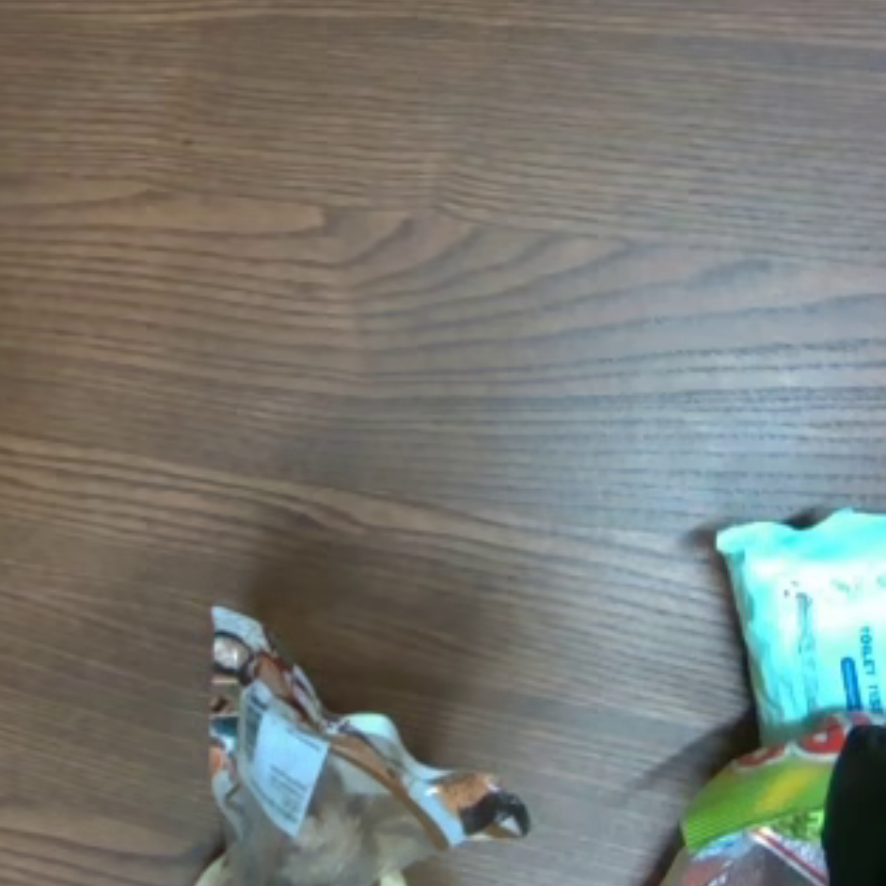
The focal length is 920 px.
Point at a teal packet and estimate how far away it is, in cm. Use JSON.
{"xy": [845, 582], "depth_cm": 32.4}
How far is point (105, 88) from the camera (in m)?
0.425
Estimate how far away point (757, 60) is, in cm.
37.4
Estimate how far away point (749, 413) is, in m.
0.367
